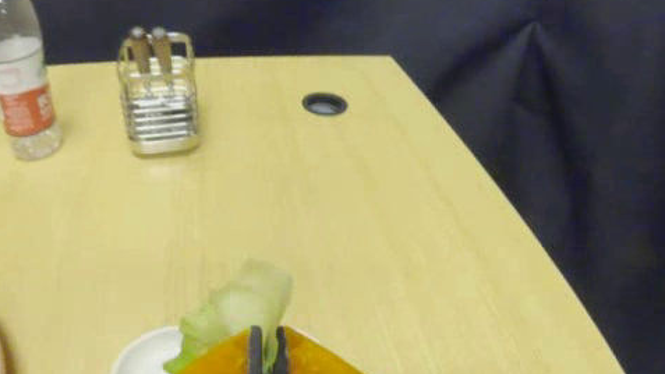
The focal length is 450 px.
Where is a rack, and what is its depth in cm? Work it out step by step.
Position in the image: (159, 96)
Opposite edges: (120, 94), (195, 87)
Span in pixels = √((195 − 120)² + (94 − 87)²) = 75 px
True span ≈ 7.5 cm
Depth = focal length × true span / span in pixels = 450 × 7.5 / 75 = 45.0 cm
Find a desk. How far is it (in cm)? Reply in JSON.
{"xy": [358, 236], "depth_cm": 36.0}
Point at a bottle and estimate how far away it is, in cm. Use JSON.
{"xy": [17, 69], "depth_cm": 36.6}
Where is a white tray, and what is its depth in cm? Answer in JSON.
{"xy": [142, 369], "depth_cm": 23.6}
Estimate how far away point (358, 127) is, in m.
0.508
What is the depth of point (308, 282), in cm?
31.7
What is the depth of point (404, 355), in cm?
26.2
